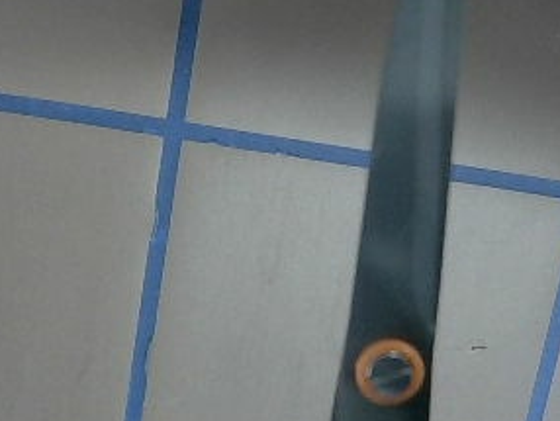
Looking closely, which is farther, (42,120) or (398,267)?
(42,120)

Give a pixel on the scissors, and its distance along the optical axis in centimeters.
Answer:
[410, 200], 13.8 centimeters

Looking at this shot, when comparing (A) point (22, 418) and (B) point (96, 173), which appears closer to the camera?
(B) point (96, 173)

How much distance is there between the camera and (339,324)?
528 millimetres

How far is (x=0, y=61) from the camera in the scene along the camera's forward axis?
47.6cm

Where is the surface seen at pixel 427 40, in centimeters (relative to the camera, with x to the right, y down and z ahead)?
(2.2, -2.5, 13.1)

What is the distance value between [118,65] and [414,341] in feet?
1.21

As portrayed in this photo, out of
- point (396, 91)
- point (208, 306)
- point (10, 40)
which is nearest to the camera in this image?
point (396, 91)

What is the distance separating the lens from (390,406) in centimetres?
14.3

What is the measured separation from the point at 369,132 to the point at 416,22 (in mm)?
368

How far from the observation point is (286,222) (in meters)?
0.51

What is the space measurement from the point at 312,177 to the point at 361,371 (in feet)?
1.19

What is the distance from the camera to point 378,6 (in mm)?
479

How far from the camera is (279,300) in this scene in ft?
1.71

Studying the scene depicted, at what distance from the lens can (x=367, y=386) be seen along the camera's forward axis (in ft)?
0.47

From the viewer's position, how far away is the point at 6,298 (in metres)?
0.51

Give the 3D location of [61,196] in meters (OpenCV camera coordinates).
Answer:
(-0.119, -0.008, 0.497)

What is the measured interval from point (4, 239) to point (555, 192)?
30.9 cm
